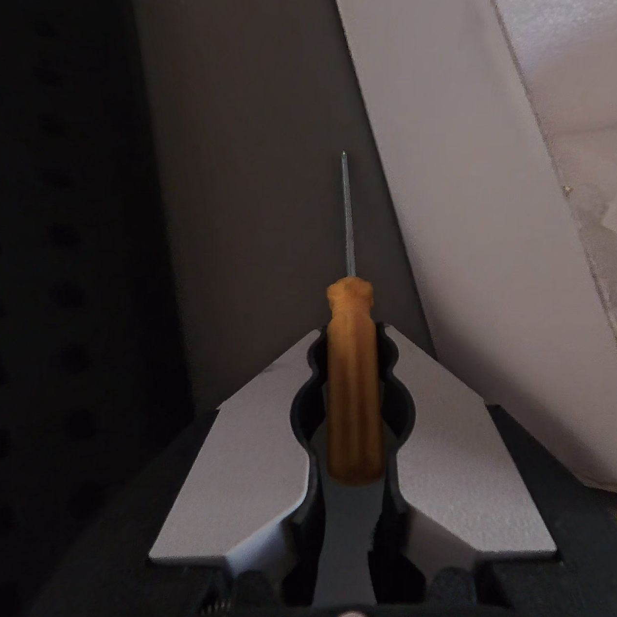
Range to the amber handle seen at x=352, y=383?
approximately 4.4 inches
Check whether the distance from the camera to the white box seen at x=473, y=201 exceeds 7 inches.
no
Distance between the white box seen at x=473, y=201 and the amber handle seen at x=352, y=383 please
approximately 2.5 inches
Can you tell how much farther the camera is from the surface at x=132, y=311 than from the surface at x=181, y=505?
approximately 2.7 inches
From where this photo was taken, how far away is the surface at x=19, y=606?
approximately 4.2 inches
